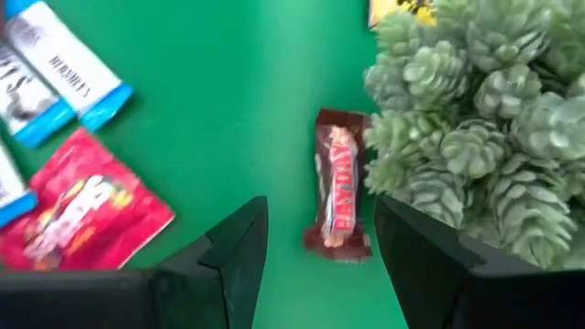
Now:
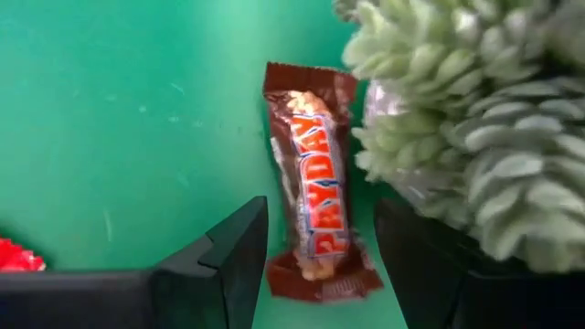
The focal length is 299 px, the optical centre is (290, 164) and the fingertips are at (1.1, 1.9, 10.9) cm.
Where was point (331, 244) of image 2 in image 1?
[344, 226]
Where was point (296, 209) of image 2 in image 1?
[326, 201]
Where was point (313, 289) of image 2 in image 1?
[329, 252]
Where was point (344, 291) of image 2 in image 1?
[349, 255]
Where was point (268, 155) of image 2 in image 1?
[311, 165]
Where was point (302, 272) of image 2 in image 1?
[324, 241]
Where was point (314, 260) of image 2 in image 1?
[333, 234]
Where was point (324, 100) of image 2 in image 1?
[353, 133]
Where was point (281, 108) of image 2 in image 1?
[325, 137]
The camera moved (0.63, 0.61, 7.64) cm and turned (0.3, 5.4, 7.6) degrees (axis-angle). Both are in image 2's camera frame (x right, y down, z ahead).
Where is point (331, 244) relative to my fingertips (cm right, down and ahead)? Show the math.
In image 1: (344, 226)
Lens distortion: small
With the camera's turn undone = (344, 226) rotated by (-0.3, -5.4, -7.6) degrees = (323, 221)
Shift in y = 221 - 244 = -23 px
Pixels from centre = 221 - 164 = 57 px
Depth = (focal length × move down - pixels from centre × move ahead) / shift = (299 × 0.61 - 57 × 7.64) / (-23) = (182.39 - 435.48) / (-23) = -253.09 / (-23) = 11.0 cm
Right of the camera = (x - centre x) × depth / focal length = (331 - 290) × 11.0 / 299 = 1.5 cm
Down from the camera = (y - centre y) × depth / focal length = (244 - 164) × 11.0 / 299 = 2.9 cm
From the fingertips = (right, down, depth) - fingertips = (1.5, 2.9, 11.0) - (1.1, 1.9, 10.9) = (0.4, 1.0, 0.1) cm
Would the fingertips close on that exact spot? maybe
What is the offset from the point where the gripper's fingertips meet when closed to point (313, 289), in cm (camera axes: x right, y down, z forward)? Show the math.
In image 1: (329, 252)
Lens distortion: small
With the camera's turn undone = (329, 252) rotated by (-0.3, -5.4, -7.6) degrees = (312, 249)
Shift in y = 249 - 289 = -40 px
Pixels from centre = 249 - 164 = 85 px
Depth = (focal length × move down - pixels from centre × move ahead) / shift = (299 × 0.61 - 85 × 7.64) / (-40) = (182.39 - 649.4) / (-40) = -467.01 / (-40) = 11.7 cm
Right of the camera = (x - centre x) × depth / focal length = (313 - 290) × 11.7 / 299 = 0.9 cm
Down from the camera = (y - centre y) × depth / focal length = (289 - 164) × 11.7 / 299 = 4.9 cm
From the fingertips = (right, down, depth) - fingertips = (0.9, 4.9, 11.7) - (1.1, 1.9, 10.9) = (-0.2, 3.0, 0.8) cm
Would the fingertips close on that exact spot? no
